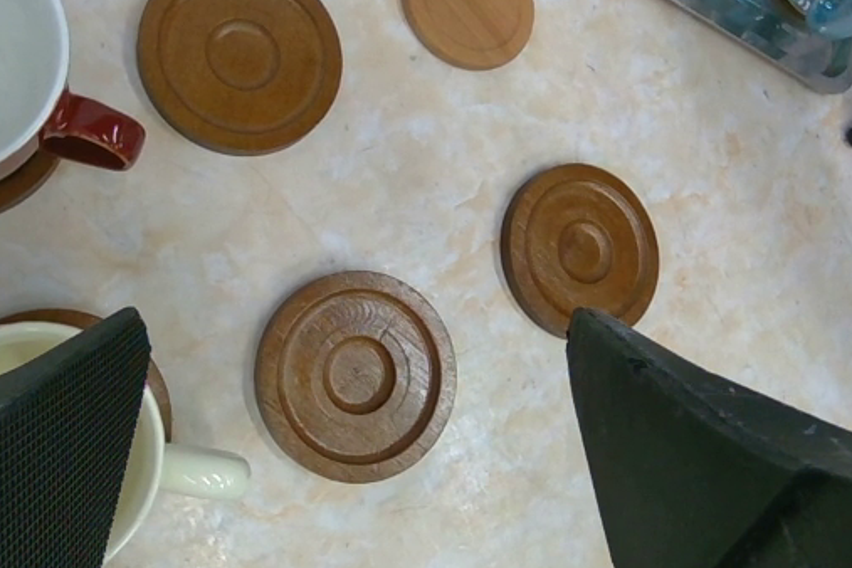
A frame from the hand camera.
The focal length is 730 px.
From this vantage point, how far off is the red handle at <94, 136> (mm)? 286 mm
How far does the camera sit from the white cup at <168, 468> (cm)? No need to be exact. 27 cm
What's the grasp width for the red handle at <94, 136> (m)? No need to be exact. 0.04 m
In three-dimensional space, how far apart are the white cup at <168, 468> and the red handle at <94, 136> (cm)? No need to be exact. 13 cm
